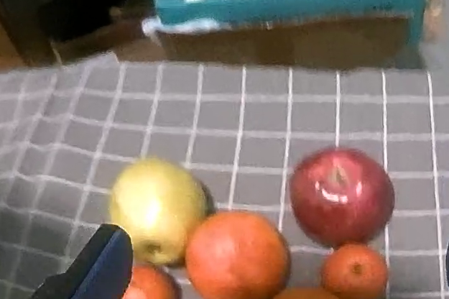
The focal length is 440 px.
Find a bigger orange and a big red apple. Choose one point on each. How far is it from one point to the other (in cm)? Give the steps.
Bigger orange: pixel (238, 258), depth ≈ 25.8 cm
Big red apple: pixel (342, 196), depth ≈ 27.7 cm
Gap across the image ≈ 7.4 cm
Depth gap = 27.7 − 25.8 = 1.9 cm
Distance = √(gap across the image² + depth gap²) = √(7.4² + 1.9²) = 7.6 cm
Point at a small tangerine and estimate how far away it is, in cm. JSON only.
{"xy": [353, 275], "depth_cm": 26.1}
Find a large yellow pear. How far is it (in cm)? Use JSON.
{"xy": [157, 200], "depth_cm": 27.4}
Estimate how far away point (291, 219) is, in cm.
32.7
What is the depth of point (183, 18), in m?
0.531
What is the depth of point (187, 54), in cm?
57.9
